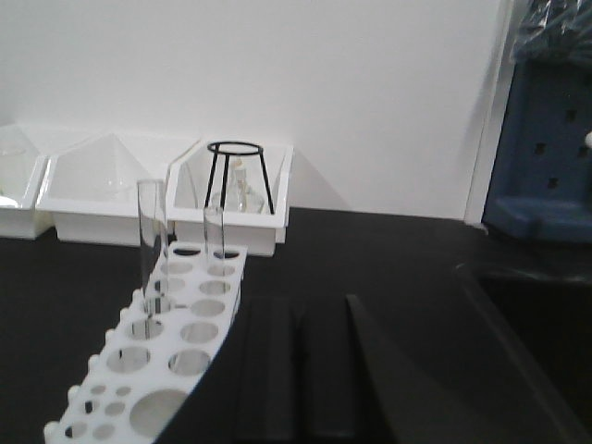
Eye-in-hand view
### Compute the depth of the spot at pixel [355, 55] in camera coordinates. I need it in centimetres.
That's 73.1 centimetres.

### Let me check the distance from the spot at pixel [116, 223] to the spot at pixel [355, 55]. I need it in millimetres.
Around 443 millimetres.

